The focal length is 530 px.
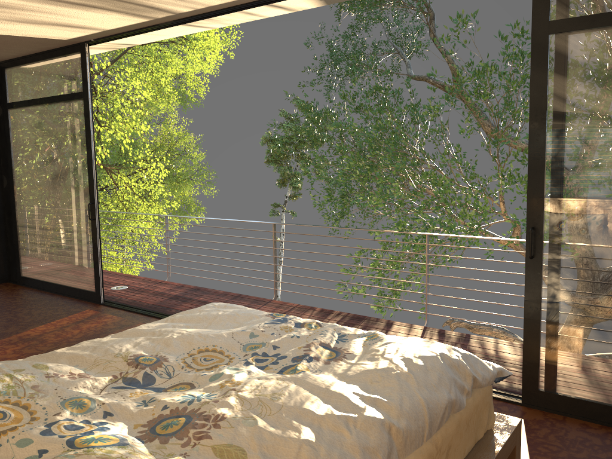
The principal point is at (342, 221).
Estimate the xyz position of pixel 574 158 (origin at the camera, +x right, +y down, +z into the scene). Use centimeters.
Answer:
(117, -32, 266)

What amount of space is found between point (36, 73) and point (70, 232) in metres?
1.68

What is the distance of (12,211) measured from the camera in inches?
235

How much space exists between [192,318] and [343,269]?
6562 mm

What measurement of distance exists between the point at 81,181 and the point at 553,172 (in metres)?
4.38

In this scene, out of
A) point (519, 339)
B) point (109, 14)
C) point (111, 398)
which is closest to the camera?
point (111, 398)

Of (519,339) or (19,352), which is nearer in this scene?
(19,352)

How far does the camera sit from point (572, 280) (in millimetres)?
2723

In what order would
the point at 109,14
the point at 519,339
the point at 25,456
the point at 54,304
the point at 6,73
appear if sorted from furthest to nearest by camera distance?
the point at 519,339
the point at 6,73
the point at 54,304
the point at 109,14
the point at 25,456

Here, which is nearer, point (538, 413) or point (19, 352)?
point (538, 413)

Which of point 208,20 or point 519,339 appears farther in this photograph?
point 519,339

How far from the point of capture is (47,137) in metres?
5.43

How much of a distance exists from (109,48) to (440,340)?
4.57m

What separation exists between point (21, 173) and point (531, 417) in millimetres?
5653

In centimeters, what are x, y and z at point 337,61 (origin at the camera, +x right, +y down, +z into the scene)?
(-13, -385, 1274)

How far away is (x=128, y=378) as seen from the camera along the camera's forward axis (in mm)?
1886

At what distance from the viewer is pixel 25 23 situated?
373cm

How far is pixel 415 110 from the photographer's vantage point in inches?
380

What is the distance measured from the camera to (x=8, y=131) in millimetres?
5862

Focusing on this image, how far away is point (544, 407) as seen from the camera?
286 centimetres

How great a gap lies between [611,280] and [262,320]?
1738 millimetres

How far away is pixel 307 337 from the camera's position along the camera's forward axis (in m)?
2.29

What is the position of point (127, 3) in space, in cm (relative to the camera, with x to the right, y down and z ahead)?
(-137, -139, 337)
